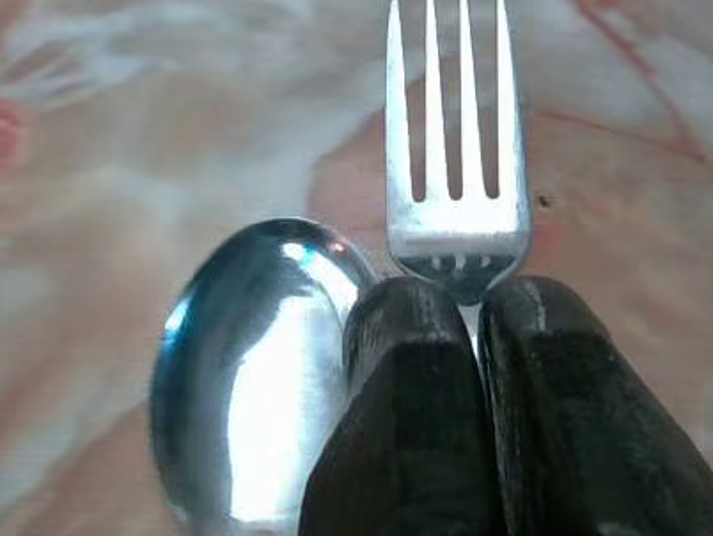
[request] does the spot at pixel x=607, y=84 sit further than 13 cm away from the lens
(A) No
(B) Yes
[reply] (B) Yes
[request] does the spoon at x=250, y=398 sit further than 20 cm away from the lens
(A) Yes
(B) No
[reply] (B) No
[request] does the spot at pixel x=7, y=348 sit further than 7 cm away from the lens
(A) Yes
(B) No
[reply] (A) Yes
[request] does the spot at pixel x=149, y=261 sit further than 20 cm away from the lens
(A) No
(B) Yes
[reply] (A) No
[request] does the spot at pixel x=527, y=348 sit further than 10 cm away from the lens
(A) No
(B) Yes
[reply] (A) No
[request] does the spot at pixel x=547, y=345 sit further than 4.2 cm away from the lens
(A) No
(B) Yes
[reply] (B) Yes
